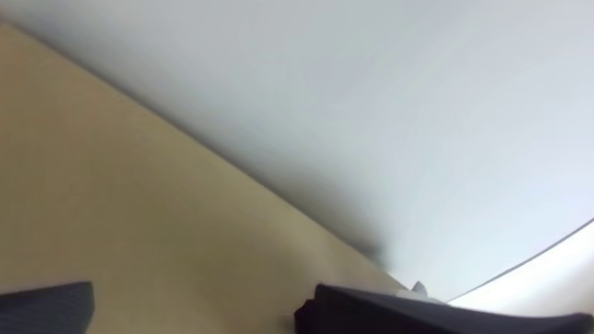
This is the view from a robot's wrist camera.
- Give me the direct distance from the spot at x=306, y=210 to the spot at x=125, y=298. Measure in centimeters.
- 60.1cm
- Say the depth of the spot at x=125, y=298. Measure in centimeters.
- 37.5cm
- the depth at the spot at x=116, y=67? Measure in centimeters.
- 64.6cm
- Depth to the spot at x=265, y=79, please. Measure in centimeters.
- 68.9cm
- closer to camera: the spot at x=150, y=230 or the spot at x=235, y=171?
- the spot at x=150, y=230
